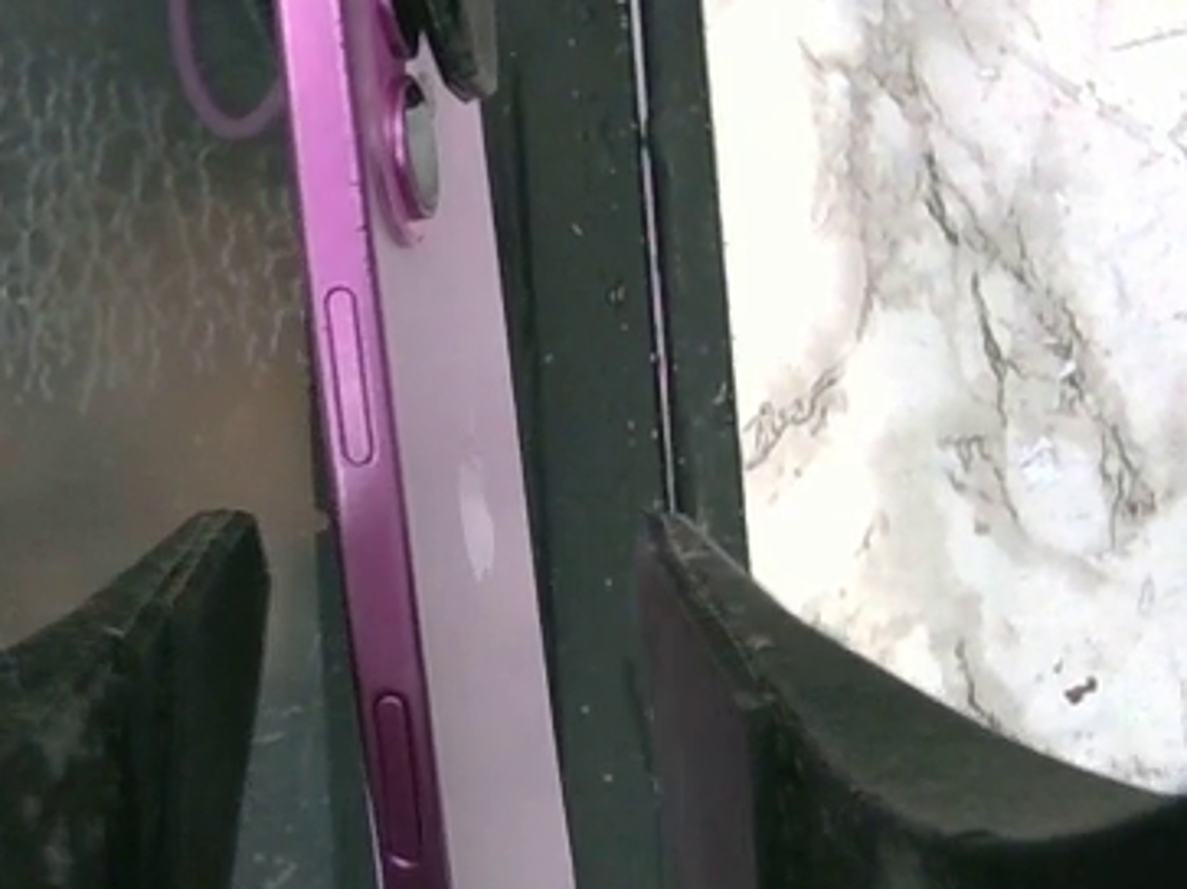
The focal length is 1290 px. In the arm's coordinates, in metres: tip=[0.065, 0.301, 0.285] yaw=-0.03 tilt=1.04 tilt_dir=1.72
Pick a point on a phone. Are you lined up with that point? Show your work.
Phone: at (420, 397)
Where the gripper would land, going straight down: (443, 540)
Error right in the picture ≈ 0.004 m
Error up in the picture ≈ 0.014 m
Picture right, in the arm's axes = (cos(yaw), sin(yaw)) = (cos(-0.03), sin(-0.03)) = (1.000, -0.030)
Picture up, in the arm's axes = (-sin(yaw), cos(yaw)) = (0.030, 1.000)
Move = error right · picture right + error up · picture up = 0.004 · (1.000, -0.030) + 0.014 · (0.030, 1.000) = (0.004, 0.014) m
Goal = tip + move = (0.065, 0.301) + (0.004, 0.014) = (0.069, 0.315) m
Length of the move = √(0.004² + 0.014²) = 0.015 m
Lined up (within 0.02 m)? 0.015 < 0.02, so yes
